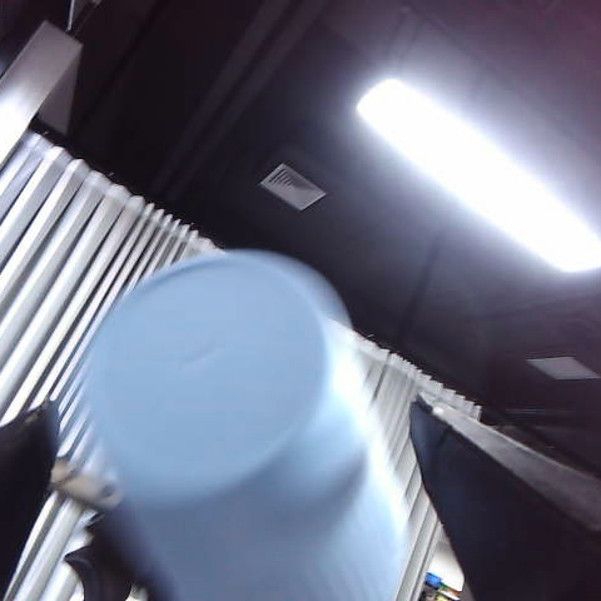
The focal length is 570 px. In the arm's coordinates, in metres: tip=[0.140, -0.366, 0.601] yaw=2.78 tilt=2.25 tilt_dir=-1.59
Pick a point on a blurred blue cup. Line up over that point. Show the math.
Blurred blue cup: at (200, 376)
Spot straight below the gripper: (180, 546)
Offset right in the picture ≈ -0.009 m (as if seen from straight overhead; perspective puts the point's pixel right of the landing spot)
Offset up in the picture ≈ -0.016 m (as if seen from straight overhead; perspective puts the point's pixel above the landing spot)
Picture right, in the arm's axes = (cos(yaw), sin(yaw)) = (cos(2.78), sin(2.78)) = (-0.935, 0.354)
Picture up, in the arm's axes = (-sin(yaw), cos(yaw)) = (-0.354, -0.935)
Move = offset right × picture right + offset up × picture up = -0.009 × (-0.935, 0.354) + (-0.016) × (-0.354, -0.935) = (0.014, 0.012) m
Goal = tip + move = (0.140, -0.366) + (0.014, 0.012) = (0.154, -0.354) m
Length of the move = √(0.014² + 0.012²) = 0.018 m
Lined up to begin with (within 0.02 m)? 0.018 < 0.02, so yes
